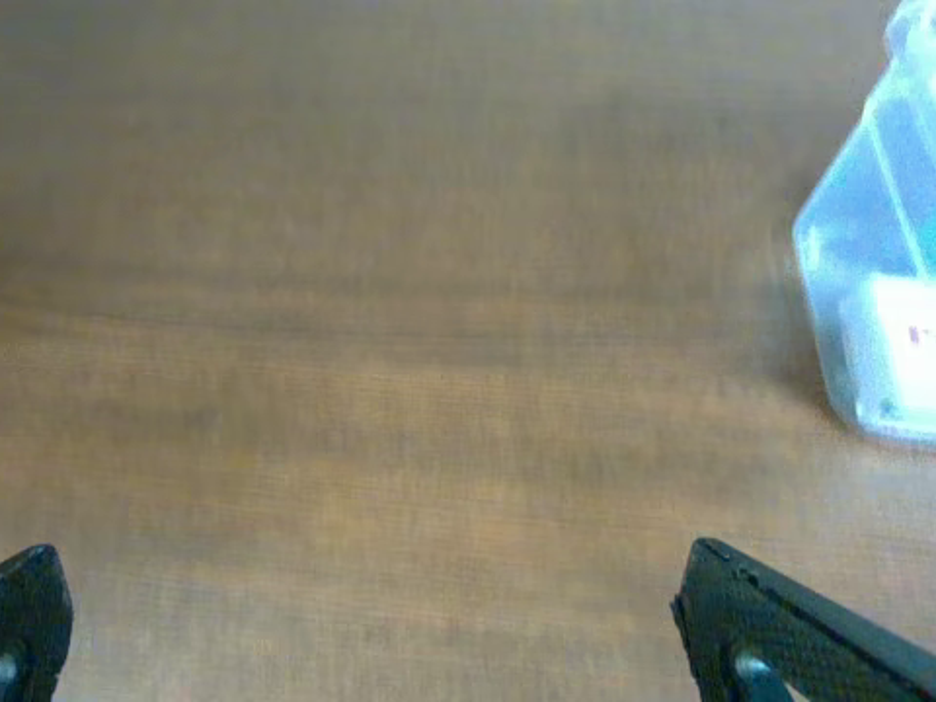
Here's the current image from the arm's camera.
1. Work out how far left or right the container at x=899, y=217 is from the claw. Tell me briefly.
The off-center distance of the container at x=899, y=217 from the gripper centerline is 19.1 centimetres right.
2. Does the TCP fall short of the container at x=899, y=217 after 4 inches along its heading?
Yep
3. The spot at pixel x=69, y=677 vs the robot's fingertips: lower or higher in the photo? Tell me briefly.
The spot at pixel x=69, y=677 is lower in the photo.
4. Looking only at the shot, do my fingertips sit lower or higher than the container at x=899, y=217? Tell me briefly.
In the shot, the fingertips appear lower than the container at x=899, y=217.
